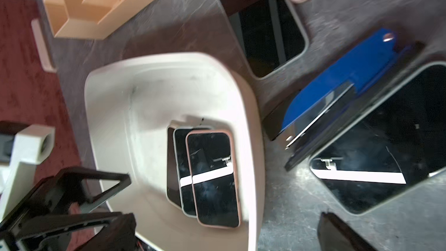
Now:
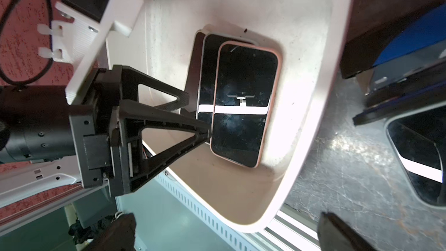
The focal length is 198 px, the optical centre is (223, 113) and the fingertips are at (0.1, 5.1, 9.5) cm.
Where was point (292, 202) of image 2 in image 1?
[277, 248]
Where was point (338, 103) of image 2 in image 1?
[278, 156]
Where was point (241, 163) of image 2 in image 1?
[227, 225]
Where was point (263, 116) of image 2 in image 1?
[231, 180]
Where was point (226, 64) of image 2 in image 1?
[194, 148]
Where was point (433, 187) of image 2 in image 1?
[351, 200]
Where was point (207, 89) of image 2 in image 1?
[184, 170]
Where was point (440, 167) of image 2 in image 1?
[348, 184]
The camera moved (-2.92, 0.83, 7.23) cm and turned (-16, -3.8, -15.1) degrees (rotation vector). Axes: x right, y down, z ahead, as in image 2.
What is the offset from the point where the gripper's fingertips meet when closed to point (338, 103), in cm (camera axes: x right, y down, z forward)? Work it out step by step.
Same point in image 1: (278, 156)
Lens distortion: small
Without the rotation = (278, 156) rotated by (16, 3.8, 15.1) degrees = (285, 115)
Parallax in x = 285 - 338 = -53 px
Pixels from centre = 285 - 223 = 62 px
Depth = (focal length * move right - pixels from centre * move ahead) / parallax = (198 * (-2.92) - 62 * 7.23) / (-53) = (-578.16 - 448.26) / (-53) = -1026.42 / (-53) = 19.4 cm
Right of the camera = (x - centre x) * depth / focal length = (338 - 223) * 19.4 / 198 = 11.3 cm
Down from the camera = (y - centre y) * depth / focal length = (103 - 113) * 19.4 / 198 = -1.0 cm
Offset = (right, down, depth) - fingertips = (11.3, -1.0, 19.4) - (0.1, 5.1, 9.5) = (11.2, -6.1, 9.9) cm
Is that point where the fingertips would close? no
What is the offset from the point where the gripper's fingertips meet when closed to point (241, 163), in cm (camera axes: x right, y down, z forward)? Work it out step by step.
Same point in image 1: (227, 225)
Lens distortion: small
Without the rotation = (227, 225) rotated by (16, 3.8, 15.1) degrees = (220, 160)
Parallax in x = 220 - 241 = -21 px
Pixels from centre = 220 - 223 = -3 px
Depth = (focal length * move right - pixels from centre * move ahead) / parallax = (198 * (-2.92) - (-3) * 7.23) / (-21) = (-578.16 - (-21.69)) / (-21) = -556.47 / (-21) = 26.5 cm
Right of the camera: about 2.4 cm
Down from the camera: about 6.2 cm
Offset = (right, down, depth) - fingertips = (2.4, 6.2, 26.5) - (0.1, 5.1, 9.5) = (2.3, 1.1, 17.0) cm
Is that point where the fingertips would close? no
